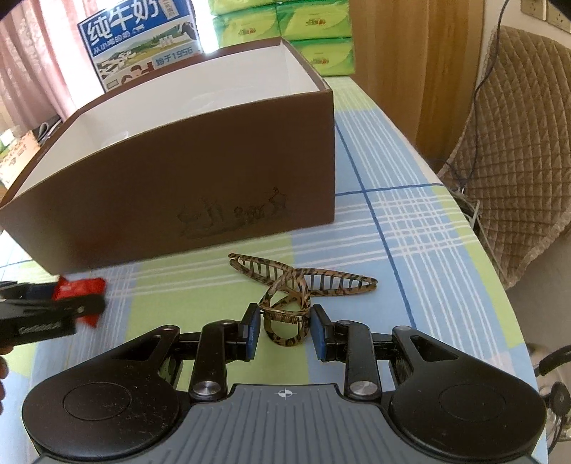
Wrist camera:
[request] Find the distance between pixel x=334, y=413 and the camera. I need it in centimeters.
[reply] 5.0 cm
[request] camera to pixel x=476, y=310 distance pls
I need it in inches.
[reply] 6.5 in
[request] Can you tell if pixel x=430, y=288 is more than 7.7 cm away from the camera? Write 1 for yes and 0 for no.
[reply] 1
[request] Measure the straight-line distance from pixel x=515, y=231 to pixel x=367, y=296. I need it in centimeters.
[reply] 60.2 cm
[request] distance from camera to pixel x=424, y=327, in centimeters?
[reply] 16.7 cm
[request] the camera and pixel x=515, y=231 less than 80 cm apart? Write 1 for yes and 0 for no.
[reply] 1
